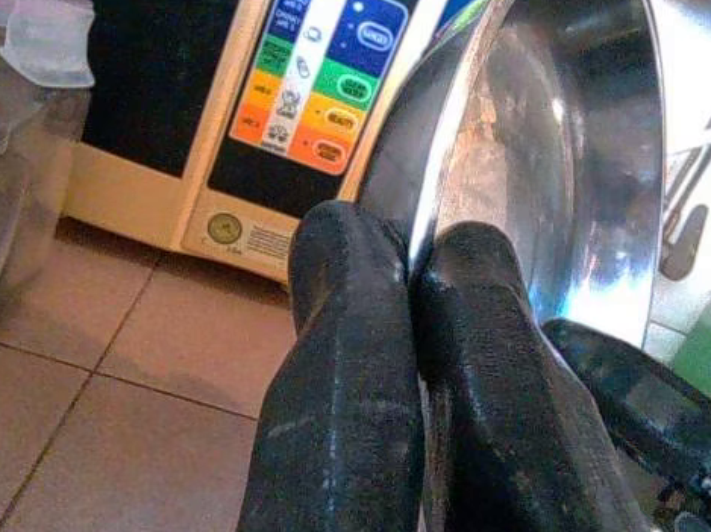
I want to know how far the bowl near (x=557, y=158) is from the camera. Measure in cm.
22.3cm
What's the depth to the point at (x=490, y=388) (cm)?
6.4cm
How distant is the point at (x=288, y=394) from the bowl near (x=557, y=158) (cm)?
18.7cm
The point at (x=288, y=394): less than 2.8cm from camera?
No
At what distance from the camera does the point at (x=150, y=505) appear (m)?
0.218m
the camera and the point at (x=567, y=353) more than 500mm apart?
No
